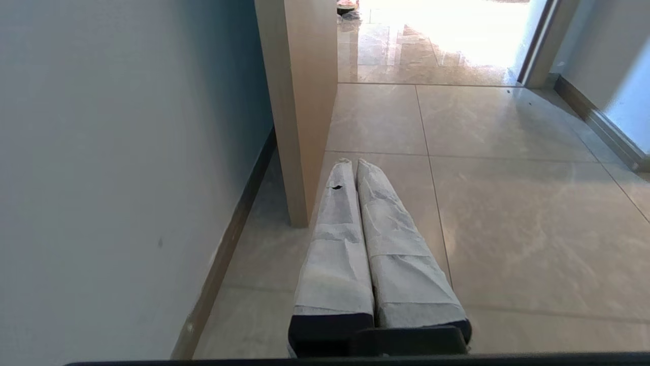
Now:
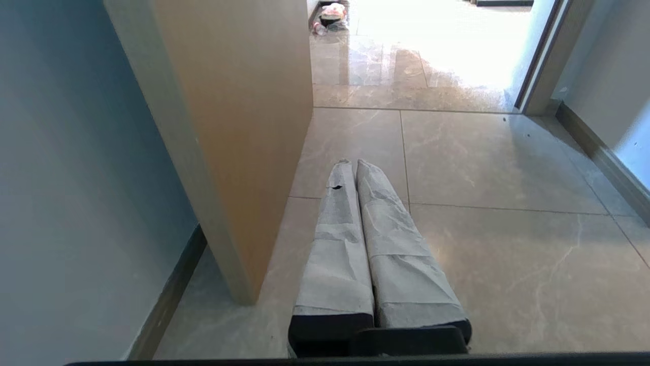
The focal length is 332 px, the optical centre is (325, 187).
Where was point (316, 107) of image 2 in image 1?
[340, 82]
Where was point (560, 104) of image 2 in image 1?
[558, 77]
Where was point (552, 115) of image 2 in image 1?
[550, 87]
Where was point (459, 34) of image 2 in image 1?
[465, 22]
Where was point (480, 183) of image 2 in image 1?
[488, 140]
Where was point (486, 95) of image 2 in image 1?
[491, 72]
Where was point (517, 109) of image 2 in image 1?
[519, 83]
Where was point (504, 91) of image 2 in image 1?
[507, 69]
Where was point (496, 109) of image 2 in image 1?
[501, 83]
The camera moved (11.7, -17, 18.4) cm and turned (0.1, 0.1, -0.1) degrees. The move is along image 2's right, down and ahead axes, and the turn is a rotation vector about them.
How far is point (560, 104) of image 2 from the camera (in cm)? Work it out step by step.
Match in image 1: (558, 77)
Lens distortion: small
Corrected for the turn = (558, 77) rotated by (-0.1, -0.1, 0.1) degrees = (557, 78)
Parallax in y = 78 - 104 = -26 px
Pixels from centre = 78 - 187 = -109 px
Depth = (focal length × move down - pixels from centre × move ahead) / parallax = (332 × (-17) - (-109) × 18.4) / (-26) = (-5644 - (-2005.6)) / (-26) = -3638.4 / (-26) = 139.9 cm
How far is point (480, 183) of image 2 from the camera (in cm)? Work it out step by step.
Match in image 1: (488, 140)
Lens distortion: small
Corrected for the turn = (488, 140) rotated by (-0.1, -0.1, 0.1) degrees = (487, 141)
Parallax in y = 141 - 183 = -42 px
Pixels from centre = 141 - 187 = -46 px
Depth = (focal length × move down - pixels from centre × move ahead) / parallax = (332 × (-17) - (-46) × 18.4) / (-42) = (-5644 - (-846.4)) / (-42) = -4797.6 / (-42) = 114.2 cm
